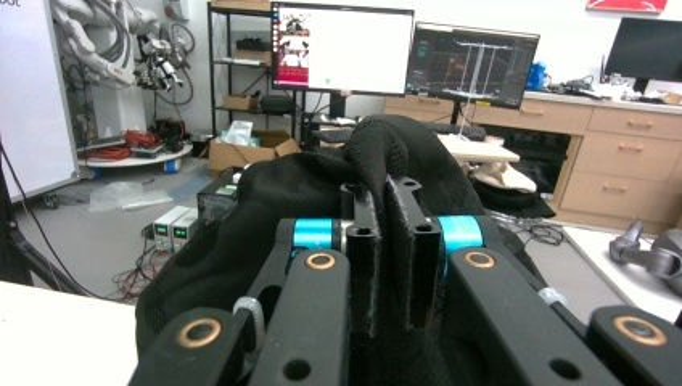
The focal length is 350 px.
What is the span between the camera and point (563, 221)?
7.950 feet

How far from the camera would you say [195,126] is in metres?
3.145

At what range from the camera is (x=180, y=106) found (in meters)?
3.131

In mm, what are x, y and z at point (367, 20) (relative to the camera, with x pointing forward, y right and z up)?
(1486, 111, 733)

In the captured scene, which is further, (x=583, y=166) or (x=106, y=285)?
(x=583, y=166)

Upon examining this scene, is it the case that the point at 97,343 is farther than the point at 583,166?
No

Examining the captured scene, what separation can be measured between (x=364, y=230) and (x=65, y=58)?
2791mm

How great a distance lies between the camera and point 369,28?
4.910ft

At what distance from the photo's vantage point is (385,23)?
1.489 m

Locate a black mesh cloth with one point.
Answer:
(266, 209)

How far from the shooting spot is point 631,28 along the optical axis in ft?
7.553

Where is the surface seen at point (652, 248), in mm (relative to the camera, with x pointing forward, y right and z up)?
(1790, 1603, -292)

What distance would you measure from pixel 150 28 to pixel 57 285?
227.8cm

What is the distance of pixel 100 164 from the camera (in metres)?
2.353

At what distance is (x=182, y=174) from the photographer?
265.4 cm

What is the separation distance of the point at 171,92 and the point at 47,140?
1.401 metres

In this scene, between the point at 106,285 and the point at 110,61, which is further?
the point at 110,61

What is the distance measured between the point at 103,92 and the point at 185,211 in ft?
4.482
